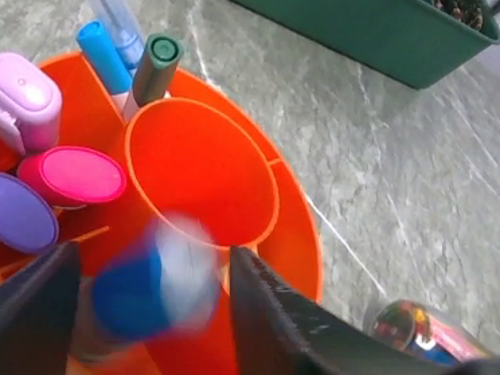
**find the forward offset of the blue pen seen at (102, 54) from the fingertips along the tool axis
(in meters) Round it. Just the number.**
0.09

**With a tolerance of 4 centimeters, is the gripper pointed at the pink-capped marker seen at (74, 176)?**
Yes

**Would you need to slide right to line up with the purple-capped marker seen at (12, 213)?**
No

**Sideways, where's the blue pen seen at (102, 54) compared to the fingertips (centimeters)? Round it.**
left by 2

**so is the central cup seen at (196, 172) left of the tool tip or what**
No

